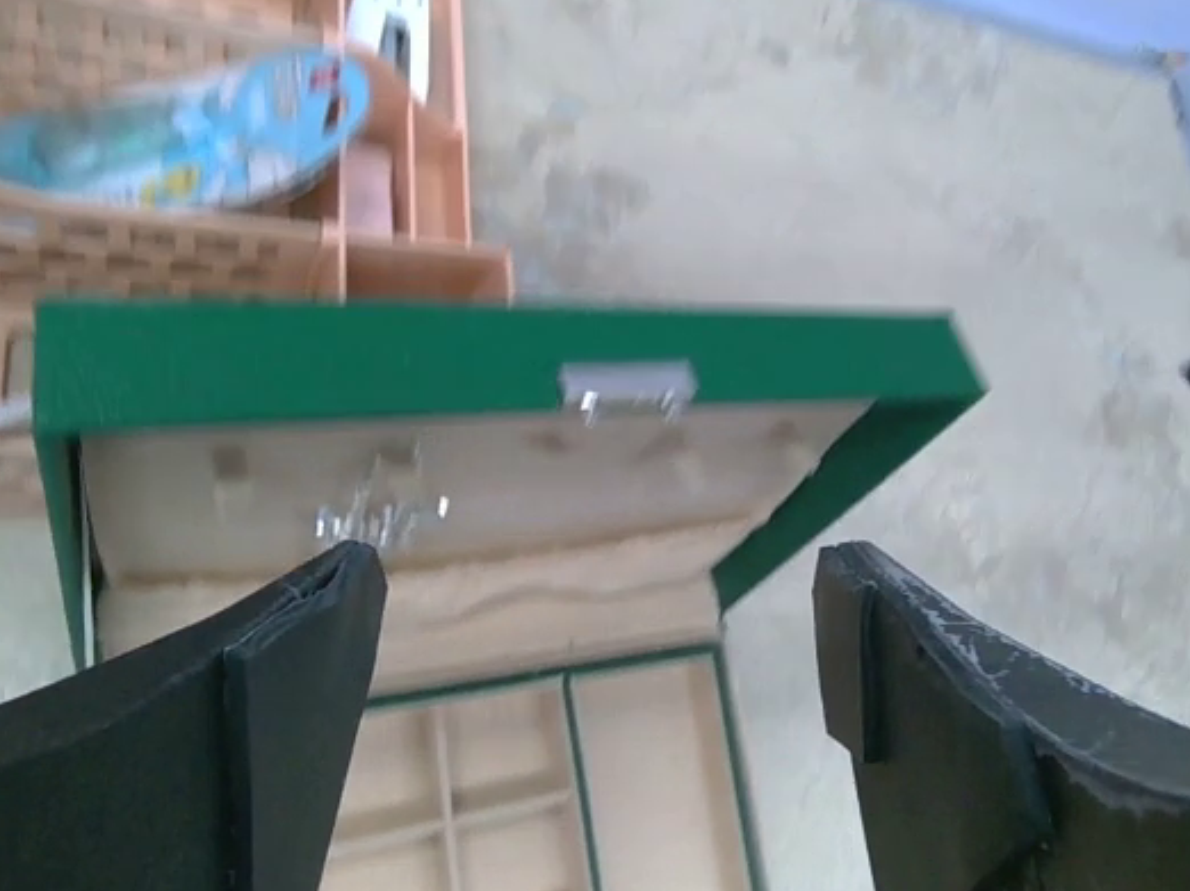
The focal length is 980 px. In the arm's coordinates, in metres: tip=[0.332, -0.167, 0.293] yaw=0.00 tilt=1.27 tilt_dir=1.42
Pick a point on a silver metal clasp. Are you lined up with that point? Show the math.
Silver metal clasp: at (602, 388)
Where the gripper would land if it went straight down: (322, 718)
Offset right in the image ≈ 0.018 m
Offset up in the image ≈ 0.051 m
Image right, in the arm's axes = (cos(yaw), sin(yaw)) = (cos(0.00), sin(0.00)) = (1.000, 0.000)
Image up, in the arm's axes = (-sin(yaw), cos(yaw)) = (0.000, 1.000)
Move = offset right · image right + offset up · image up = 0.018 · (1.000, 0.000) + 0.051 · (0.000, 1.000) = (0.018, 0.051) m
Goal = tip + move = (0.332, -0.167) + (0.018, 0.051) = (0.350, -0.116) m
Distance to move = √(0.018² + 0.051²) = 0.054 m
Lined up (within 0.02 m)? 0.054 ≥ 0.02, so no
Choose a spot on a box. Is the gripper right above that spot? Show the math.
Box: at (584, 463)
Where the gripper would land if it went straight down: (322, 718)
Offset right in the image ≈ 0.043 m
Offset up in the image ≈ 0.061 m
Image right, in the arm's axes = (cos(yaw), sin(yaw)) = (cos(0.00), sin(0.00)) = (1.000, 0.000)
Image up, in the arm's axes = (-sin(yaw), cos(yaw)) = (0.000, 1.000)
Move = offset right · image right + offset up · image up = 0.043 · (1.000, 0.000) + 0.061 · (0.000, 1.000) = (0.043, 0.061) m
Goal = tip + move = (0.332, -0.167) + (0.043, 0.061) = (0.375, -0.106) m
Distance to move = √(0.043² + 0.061²) = 0.075 m
Lined up (within 0.02 m)? 0.075 ≥ 0.02, so no
